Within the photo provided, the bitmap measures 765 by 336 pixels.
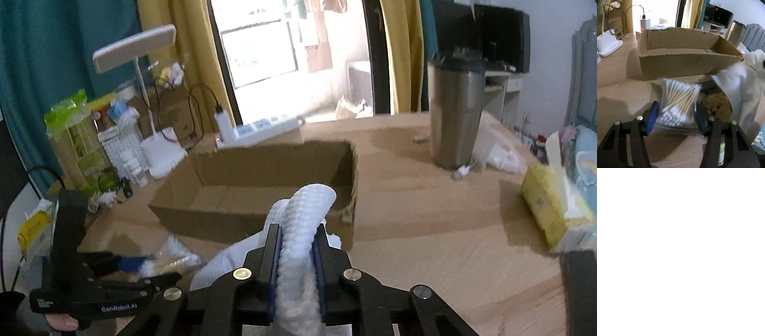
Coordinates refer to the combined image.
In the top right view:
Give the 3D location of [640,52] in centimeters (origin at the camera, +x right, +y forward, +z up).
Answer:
(-6.2, 10.4, 4.9)

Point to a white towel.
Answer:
(744, 87)

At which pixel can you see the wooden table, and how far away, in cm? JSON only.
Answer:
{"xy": [611, 98], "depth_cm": 11.2}

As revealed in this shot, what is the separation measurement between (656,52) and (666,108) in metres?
0.162

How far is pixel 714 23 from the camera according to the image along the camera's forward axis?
983 mm

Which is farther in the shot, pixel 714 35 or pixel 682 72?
pixel 714 35

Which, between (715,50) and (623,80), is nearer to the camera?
(623,80)

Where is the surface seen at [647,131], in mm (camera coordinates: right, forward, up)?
(-31, 61, -46)

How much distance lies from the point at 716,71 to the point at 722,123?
0.481 feet

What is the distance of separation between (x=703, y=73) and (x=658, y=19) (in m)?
2.589

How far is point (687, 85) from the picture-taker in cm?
12.8

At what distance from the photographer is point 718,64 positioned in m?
0.159

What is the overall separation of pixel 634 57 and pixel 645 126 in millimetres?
195

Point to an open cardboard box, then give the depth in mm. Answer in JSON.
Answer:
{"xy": [682, 54], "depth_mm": 109}

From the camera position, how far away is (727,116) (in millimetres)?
97

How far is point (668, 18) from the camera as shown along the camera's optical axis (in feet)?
5.500

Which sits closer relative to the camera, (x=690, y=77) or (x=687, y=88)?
(x=687, y=88)

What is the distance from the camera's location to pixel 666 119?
0.095 metres

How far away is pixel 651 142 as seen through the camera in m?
0.092

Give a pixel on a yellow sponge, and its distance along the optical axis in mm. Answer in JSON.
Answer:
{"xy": [715, 104], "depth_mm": 108}

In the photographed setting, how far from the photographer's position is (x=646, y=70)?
0.397 feet
